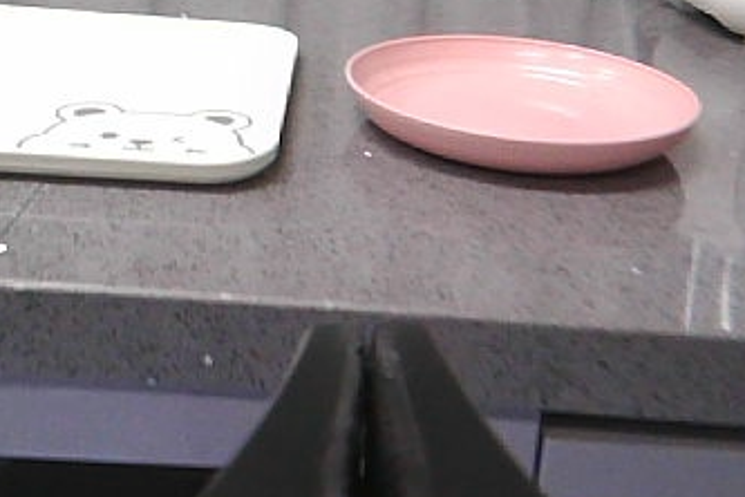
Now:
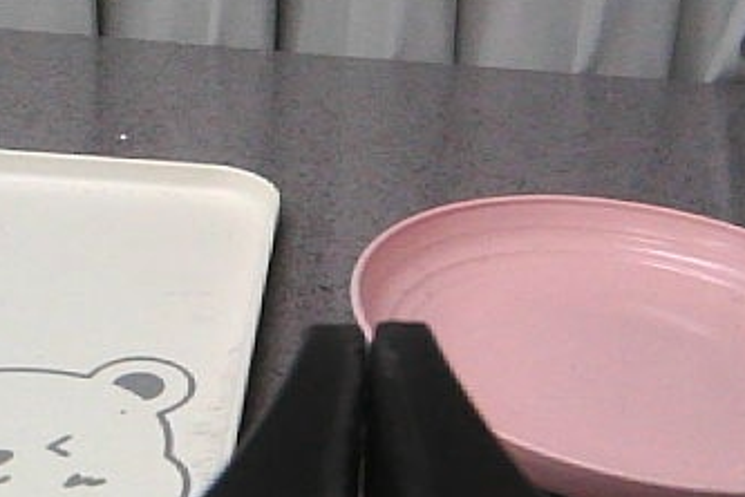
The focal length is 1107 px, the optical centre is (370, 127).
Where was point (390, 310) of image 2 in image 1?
[372, 90]
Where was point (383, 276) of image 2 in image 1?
[366, 73]
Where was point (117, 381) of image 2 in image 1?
[206, 118]
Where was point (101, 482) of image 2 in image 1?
[205, 151]
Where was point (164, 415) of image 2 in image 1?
[236, 131]
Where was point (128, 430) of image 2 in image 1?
[216, 135]
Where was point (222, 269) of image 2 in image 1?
[262, 76]
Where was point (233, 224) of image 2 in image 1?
[267, 51]
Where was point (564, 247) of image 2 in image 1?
[486, 66]
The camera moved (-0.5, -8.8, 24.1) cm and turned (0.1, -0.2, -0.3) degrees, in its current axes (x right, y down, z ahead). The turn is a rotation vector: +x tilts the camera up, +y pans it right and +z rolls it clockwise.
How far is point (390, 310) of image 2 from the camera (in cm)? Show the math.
Match in image 1: (372, 90)
Lens distortion: small
Without the rotation = (372, 90) rotated by (-0.1, 0.2, 0.3) degrees = (376, 92)
Shift in y = 92 - 310 = -218 px
Pixels from centre = 92 - 127 = -35 px
Depth = (focal length × move down - pixels from centre × move ahead) / shift = (1107 × (-8.8) - (-35) × 24.1) / (-218) = (-9741.6 - (-843.5)) / (-218) = -8898.1 / (-218) = 40.8 cm
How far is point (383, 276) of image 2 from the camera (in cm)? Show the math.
Match in image 1: (366, 73)
Lens distortion: small
Without the rotation = (366, 73) rotated by (-0.1, 0.2, 0.3) degrees = (370, 75)
Shift in y = 75 - 276 = -201 px
Pixels from centre = 75 - 127 = -52 px
Depth = (focal length × move down - pixels from centre × move ahead) / shift = (1107 × (-8.8) - (-52) × 24.1) / (-201) = (-9741.6 - (-1253.2)) / (-201) = -8488.4 / (-201) = 42.2 cm
